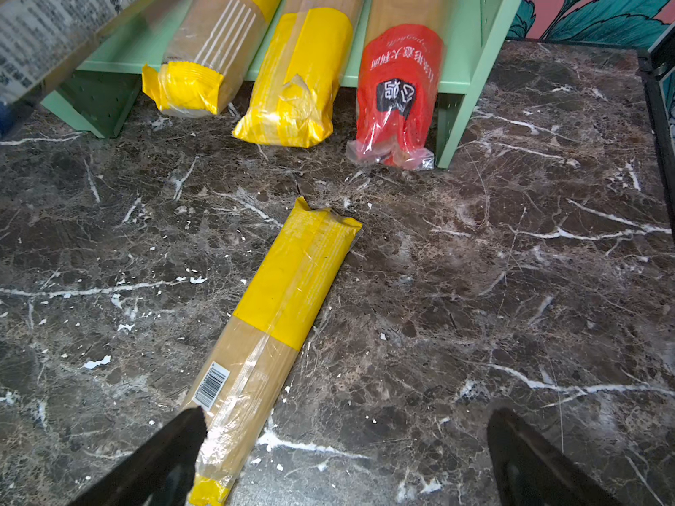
The loose pack at (290, 280) lies at roughly 315 millimetres from the camera.
Looking through the camera, the spot at pixel (494, 113) is about 411 millimetres away.
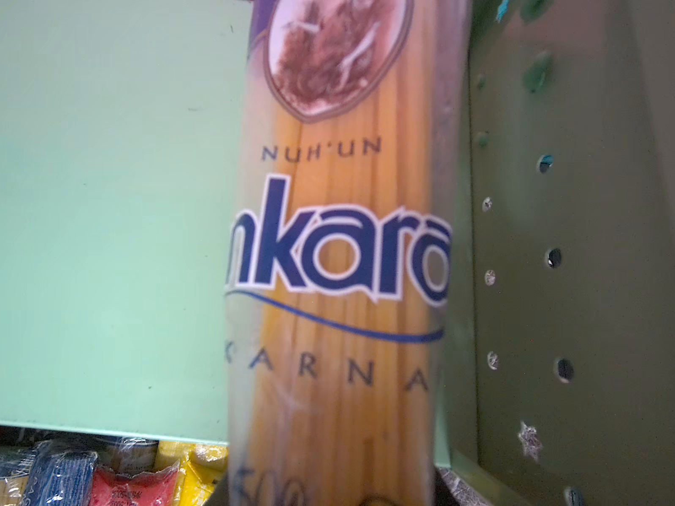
The spot at pixel (39, 350) lies at roughly 109 millimetres from the camera.
Looking through the camera, the spot at pixel (652, 93) is about 74 millimetres away.
